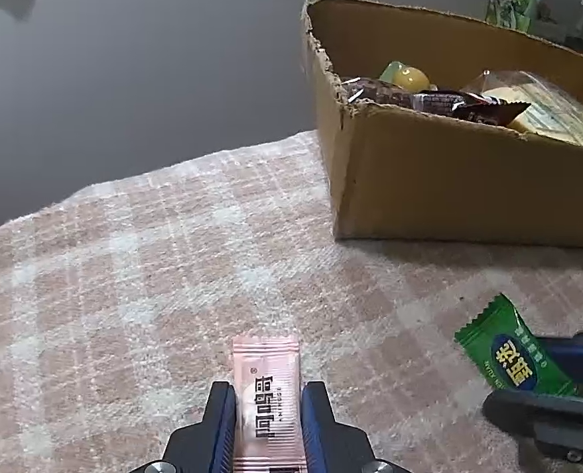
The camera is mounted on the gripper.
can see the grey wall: YES
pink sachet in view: YES
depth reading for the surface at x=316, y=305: 150 mm
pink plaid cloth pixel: x=10, y=326
